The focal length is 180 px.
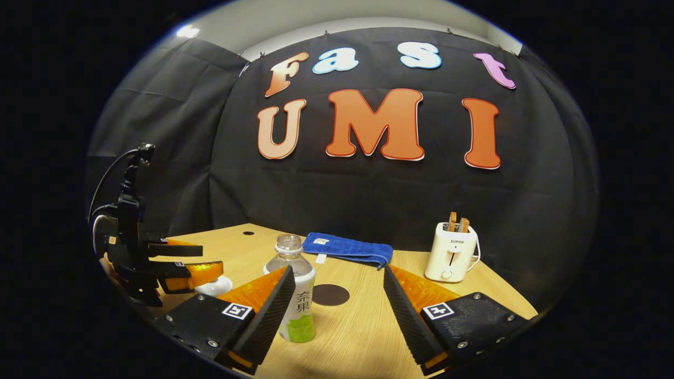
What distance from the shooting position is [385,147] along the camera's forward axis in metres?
0.55

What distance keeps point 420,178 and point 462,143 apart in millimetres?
207

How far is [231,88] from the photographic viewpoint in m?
0.90

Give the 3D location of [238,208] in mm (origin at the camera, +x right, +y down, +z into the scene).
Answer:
(-523, 109, 819)

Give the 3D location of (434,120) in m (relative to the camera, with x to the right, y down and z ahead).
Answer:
(0.324, -0.262, 0.477)

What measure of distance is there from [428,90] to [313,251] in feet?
2.50

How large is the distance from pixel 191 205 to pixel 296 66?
104.0 cm

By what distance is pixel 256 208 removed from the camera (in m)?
0.78

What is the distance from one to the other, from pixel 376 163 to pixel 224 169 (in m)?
0.83

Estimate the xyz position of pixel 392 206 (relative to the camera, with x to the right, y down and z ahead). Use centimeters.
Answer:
(18.8, 6.4, 56.3)

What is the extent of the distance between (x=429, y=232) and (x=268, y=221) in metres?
0.68

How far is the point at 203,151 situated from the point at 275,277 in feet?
3.48

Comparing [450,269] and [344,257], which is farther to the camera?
[344,257]

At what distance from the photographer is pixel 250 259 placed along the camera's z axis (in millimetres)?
441

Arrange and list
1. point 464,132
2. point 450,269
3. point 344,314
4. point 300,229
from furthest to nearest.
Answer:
point 300,229
point 464,132
point 450,269
point 344,314

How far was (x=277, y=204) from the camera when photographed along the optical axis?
2.393ft

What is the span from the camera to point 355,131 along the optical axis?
0.58m

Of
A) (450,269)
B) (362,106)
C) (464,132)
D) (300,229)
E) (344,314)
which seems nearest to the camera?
(344,314)

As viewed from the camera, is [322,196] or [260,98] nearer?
[322,196]

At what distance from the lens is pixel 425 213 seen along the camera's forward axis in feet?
1.72

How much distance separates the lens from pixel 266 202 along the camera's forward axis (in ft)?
2.46

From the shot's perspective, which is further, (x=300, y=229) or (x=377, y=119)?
(x=300, y=229)

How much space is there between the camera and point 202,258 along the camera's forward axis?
14.83 inches
